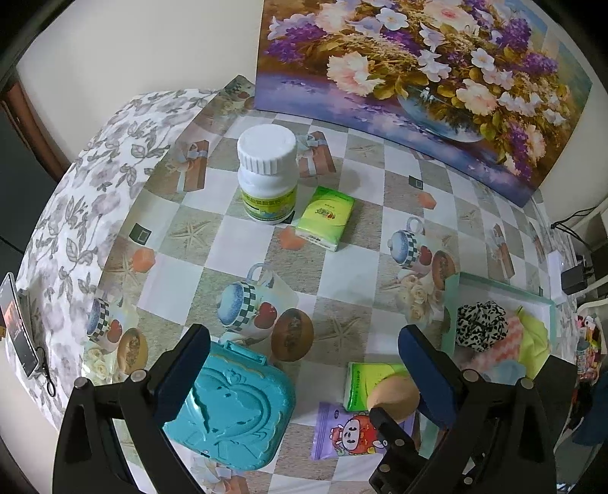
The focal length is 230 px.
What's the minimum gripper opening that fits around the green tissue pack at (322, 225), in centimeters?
Around 4.6 cm across.
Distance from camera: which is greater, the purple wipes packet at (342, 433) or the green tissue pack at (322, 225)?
My answer is the green tissue pack.
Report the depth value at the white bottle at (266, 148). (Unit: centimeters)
Looks like 17.0 cm.
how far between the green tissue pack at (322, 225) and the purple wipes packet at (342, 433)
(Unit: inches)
Roughly 8.2 in in a straight line.
